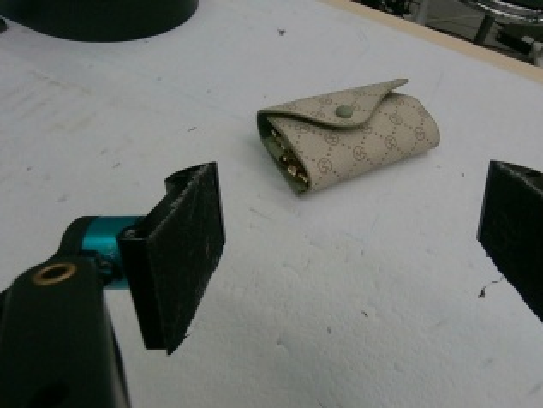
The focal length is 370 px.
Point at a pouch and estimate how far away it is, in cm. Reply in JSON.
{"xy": [348, 132], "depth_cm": 21.7}
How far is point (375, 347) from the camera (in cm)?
16.8
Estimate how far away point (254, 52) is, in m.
0.307
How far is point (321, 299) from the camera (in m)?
0.179
